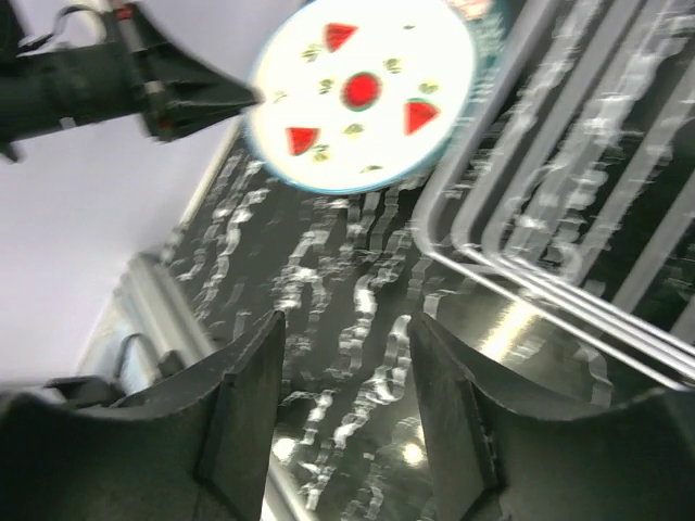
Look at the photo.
Determine whether the held plate seen at 363,92 is positioned to the right of the gripper in the frame. (Y/N)
Answer:
Y
Distance the end effector must still advance to come level with the held plate seen at 363,92?
Answer:
29.7 cm
